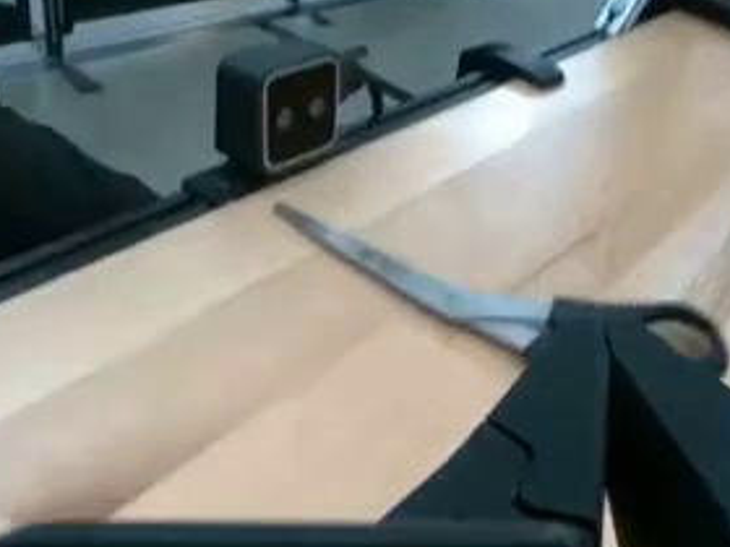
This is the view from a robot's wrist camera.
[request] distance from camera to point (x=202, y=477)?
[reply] approx. 24.3 centimeters
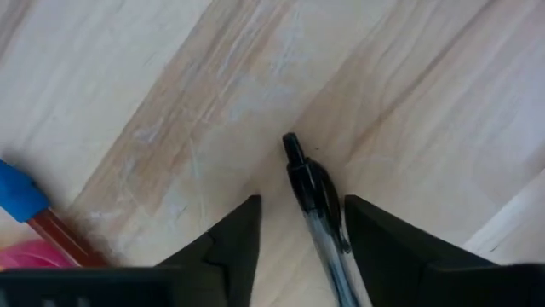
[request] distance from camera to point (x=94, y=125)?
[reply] approx. 8.6 centimeters
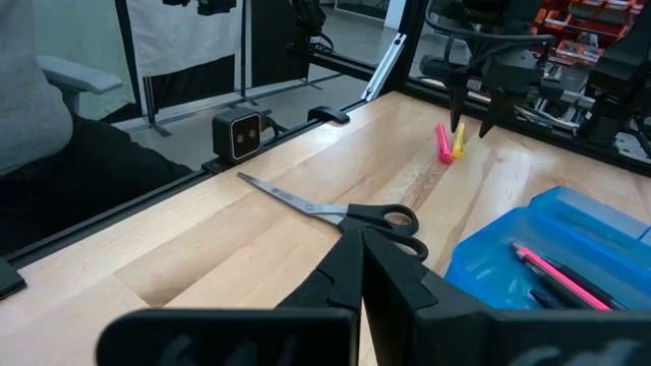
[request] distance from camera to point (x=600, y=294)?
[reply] approx. 24.8 centimeters
